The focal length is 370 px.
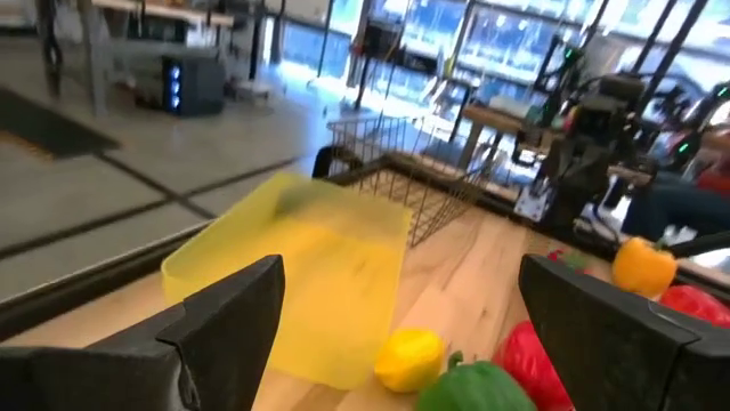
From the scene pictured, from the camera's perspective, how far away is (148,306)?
0.33 meters

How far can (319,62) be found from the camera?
4564 mm

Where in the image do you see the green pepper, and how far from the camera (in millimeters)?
(485,386), 248 millimeters

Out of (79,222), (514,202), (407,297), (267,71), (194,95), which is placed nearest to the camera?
(407,297)

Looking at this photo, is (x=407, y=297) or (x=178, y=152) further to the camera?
(x=178, y=152)

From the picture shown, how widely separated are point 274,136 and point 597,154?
329.4 cm

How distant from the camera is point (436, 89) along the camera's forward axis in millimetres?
3872

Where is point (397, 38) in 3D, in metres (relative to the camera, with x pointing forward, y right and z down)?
(3.858, 0.304, -1.794)

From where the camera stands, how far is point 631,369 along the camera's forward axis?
0.07 metres

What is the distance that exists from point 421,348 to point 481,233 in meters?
0.37

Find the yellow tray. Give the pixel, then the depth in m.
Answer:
[299,268], 0.431 m

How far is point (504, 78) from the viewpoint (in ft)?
12.89

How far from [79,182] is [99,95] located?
4.218 ft

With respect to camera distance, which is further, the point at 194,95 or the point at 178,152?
the point at 194,95

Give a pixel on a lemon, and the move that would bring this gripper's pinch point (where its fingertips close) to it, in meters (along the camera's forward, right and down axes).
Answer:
(410, 356), offset (0.188, 0.023, 0.100)

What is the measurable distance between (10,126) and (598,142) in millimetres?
3320

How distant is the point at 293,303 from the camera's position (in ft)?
1.24

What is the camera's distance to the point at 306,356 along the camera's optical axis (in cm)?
29.0

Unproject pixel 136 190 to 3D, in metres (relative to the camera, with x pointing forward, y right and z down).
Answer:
(2.088, -1.322, -0.111)

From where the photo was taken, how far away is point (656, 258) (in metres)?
0.53
